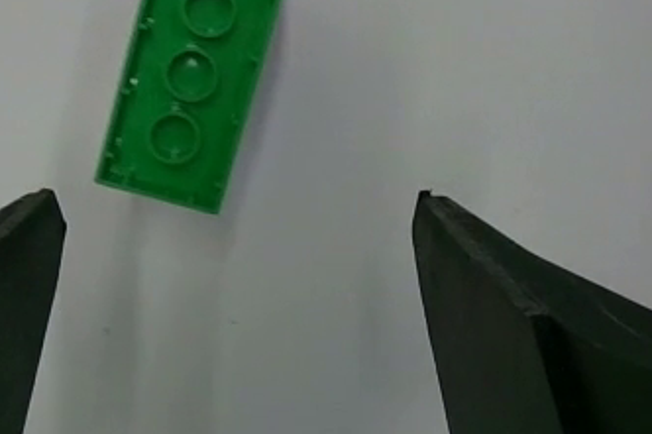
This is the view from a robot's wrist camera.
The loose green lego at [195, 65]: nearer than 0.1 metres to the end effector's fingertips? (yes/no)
yes

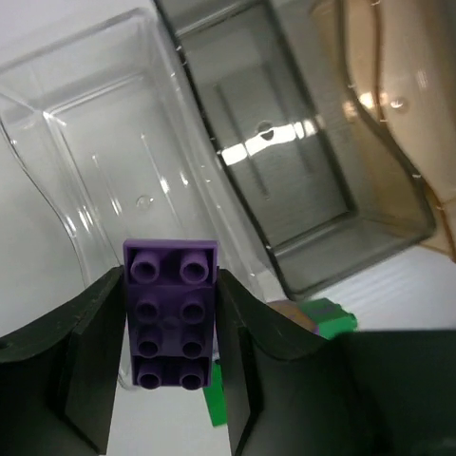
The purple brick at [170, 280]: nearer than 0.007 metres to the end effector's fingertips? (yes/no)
no

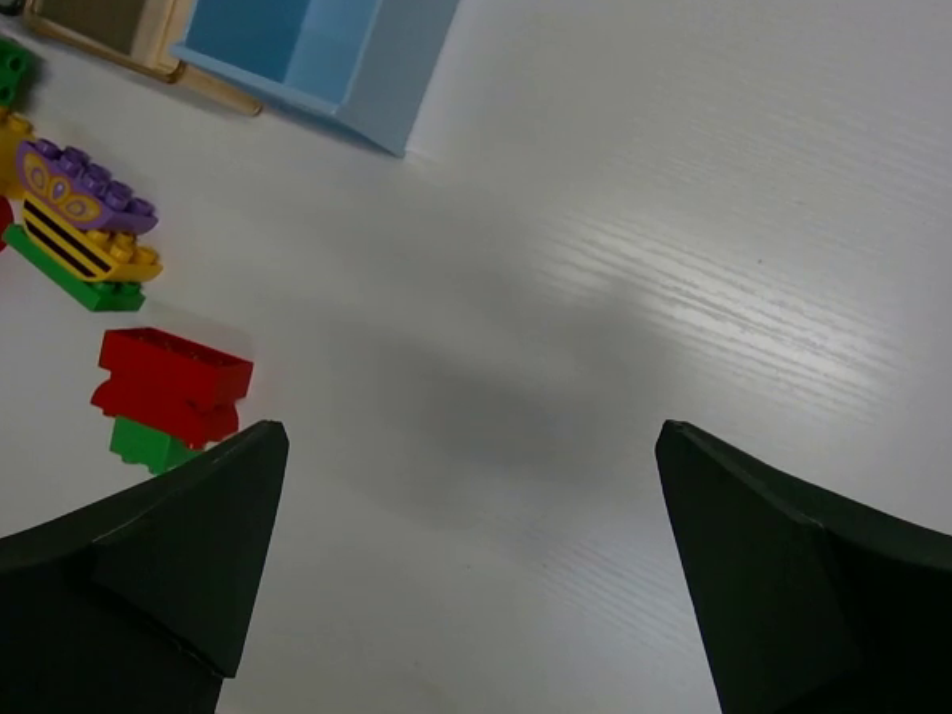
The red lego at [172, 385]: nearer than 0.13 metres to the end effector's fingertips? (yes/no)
no

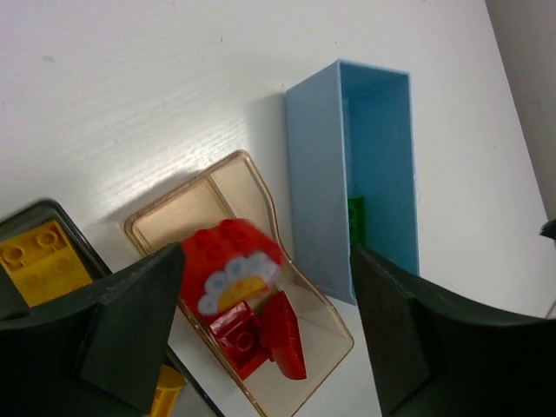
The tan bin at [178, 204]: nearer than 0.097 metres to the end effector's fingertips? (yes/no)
yes

